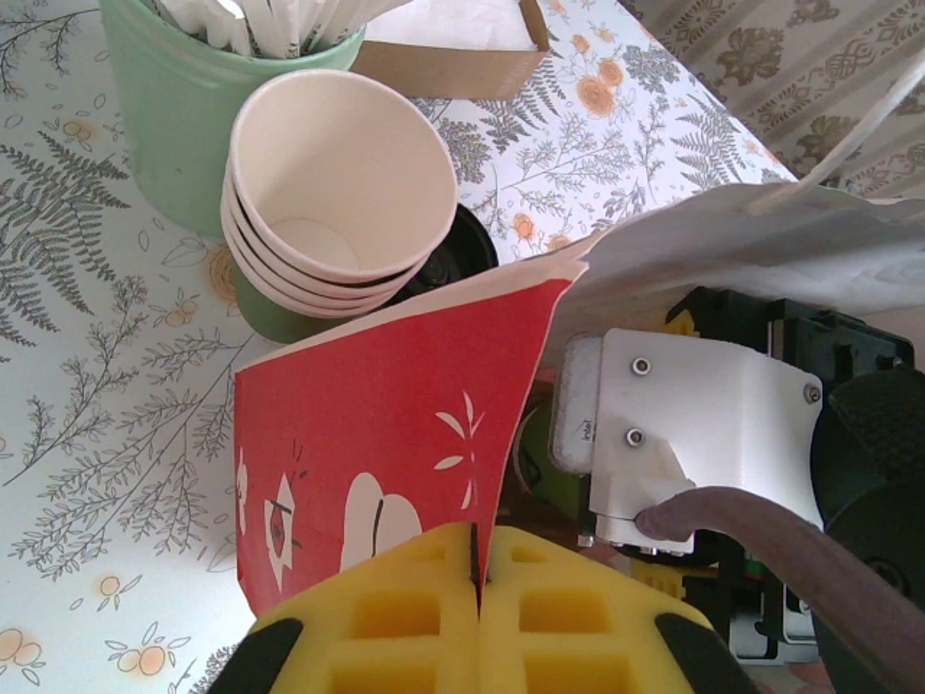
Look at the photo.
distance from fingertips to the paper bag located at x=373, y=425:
4.5 centimeters
